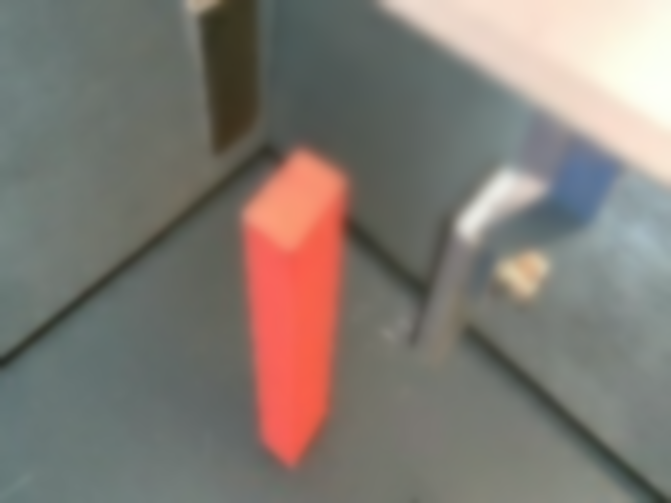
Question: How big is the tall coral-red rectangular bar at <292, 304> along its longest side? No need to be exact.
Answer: 6 in, roughly.

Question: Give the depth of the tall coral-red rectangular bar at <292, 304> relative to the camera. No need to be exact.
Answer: The depth is 8 in.

